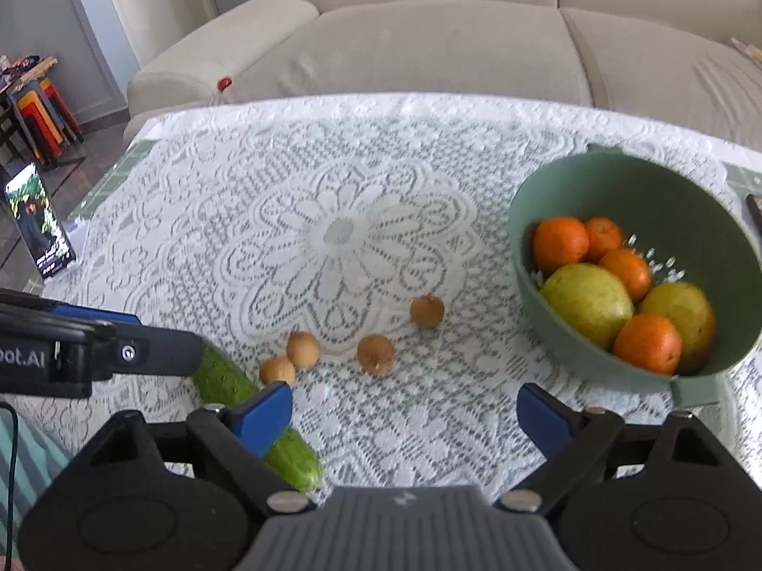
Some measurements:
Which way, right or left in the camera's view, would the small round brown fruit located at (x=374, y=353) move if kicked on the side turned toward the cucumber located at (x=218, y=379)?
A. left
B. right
B
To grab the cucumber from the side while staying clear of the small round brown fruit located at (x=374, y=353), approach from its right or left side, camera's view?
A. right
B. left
B
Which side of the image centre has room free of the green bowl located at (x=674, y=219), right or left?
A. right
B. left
B
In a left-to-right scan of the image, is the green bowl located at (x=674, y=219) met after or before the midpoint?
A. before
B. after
B
